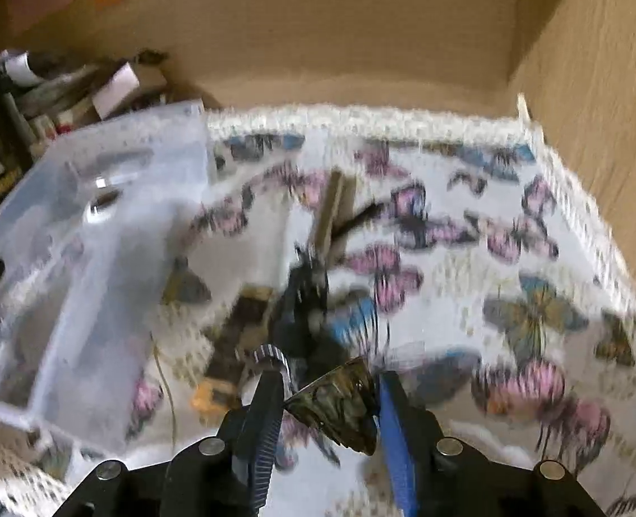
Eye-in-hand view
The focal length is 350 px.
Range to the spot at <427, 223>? Roughly 24.4 centimetres
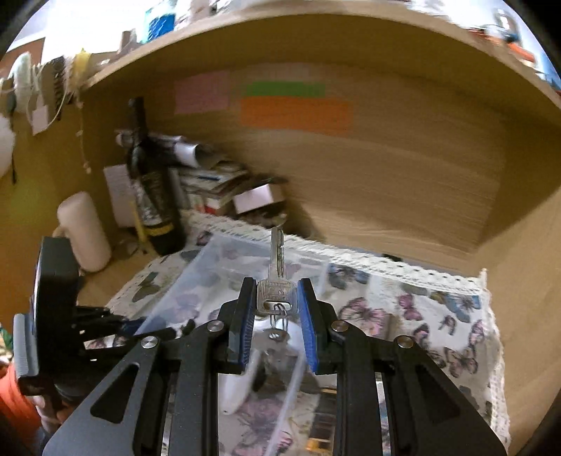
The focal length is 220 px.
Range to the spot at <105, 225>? Roughly 37.1 centimetres
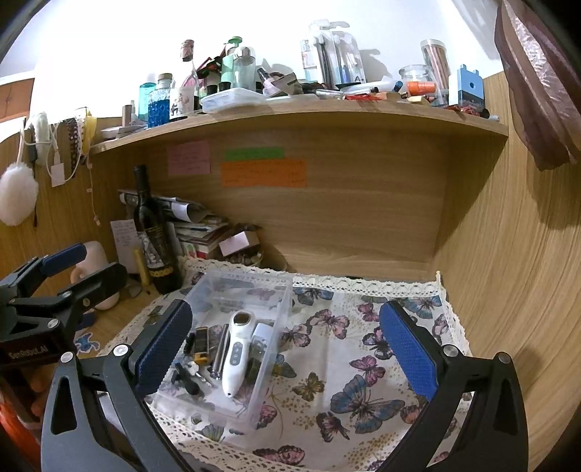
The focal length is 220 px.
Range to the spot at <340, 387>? Roughly 25.2 centimetres
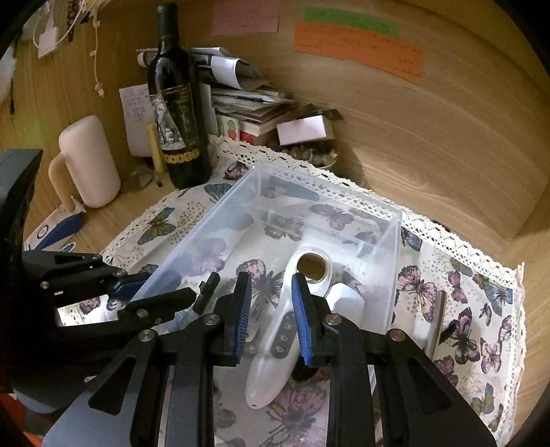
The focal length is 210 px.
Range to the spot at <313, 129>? Roughly 27.2 centimetres
